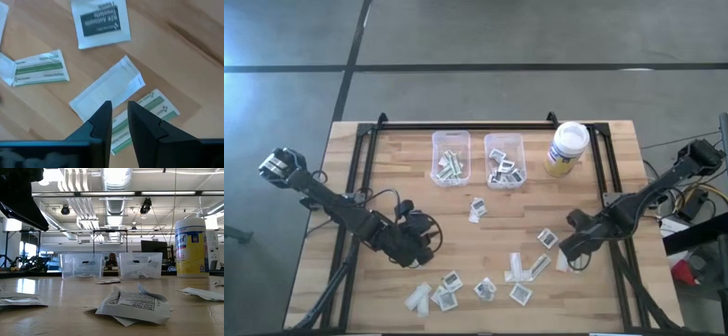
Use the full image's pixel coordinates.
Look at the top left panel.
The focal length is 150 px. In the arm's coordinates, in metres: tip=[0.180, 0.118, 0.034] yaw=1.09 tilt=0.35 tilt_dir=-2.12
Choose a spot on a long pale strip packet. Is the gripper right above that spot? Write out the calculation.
Long pale strip packet: at (107, 91)
Where the gripper would land: (134, 88)
Error right in the picture ≈ -0.028 m
Error up in the picture ≈ -0.007 m
Picture right, in the arm's axes = (cos(yaw), sin(yaw)) = (cos(1.09), sin(1.09)) = (0.462, 0.887)
Picture up, in the arm's axes = (-sin(yaw), cos(yaw)) = (-0.887, 0.462)
Move = error right × picture right + error up × picture up = -0.028 × (0.462, 0.887) + (-0.007) × (-0.887, 0.462) = (-0.007, -0.028) m
Goal = tip + move = (0.180, 0.118) + (-0.007, -0.028) = (0.173, 0.090) m
Length of the move = √((-0.007)² + (-0.028)²) = 0.029 m
Lined up (within 0.02 m)? 0.029 ≥ 0.02, so no
